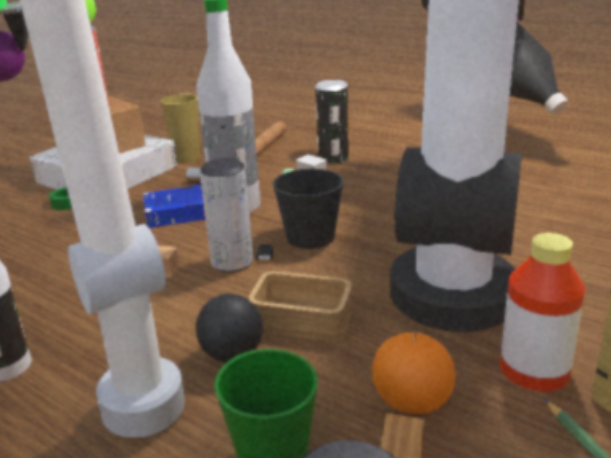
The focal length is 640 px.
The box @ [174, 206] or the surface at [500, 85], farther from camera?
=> the box @ [174, 206]
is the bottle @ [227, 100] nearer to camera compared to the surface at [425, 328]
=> no
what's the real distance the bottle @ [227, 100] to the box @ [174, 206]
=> 6.7 inches
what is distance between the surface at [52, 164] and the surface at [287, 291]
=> 20.9 inches
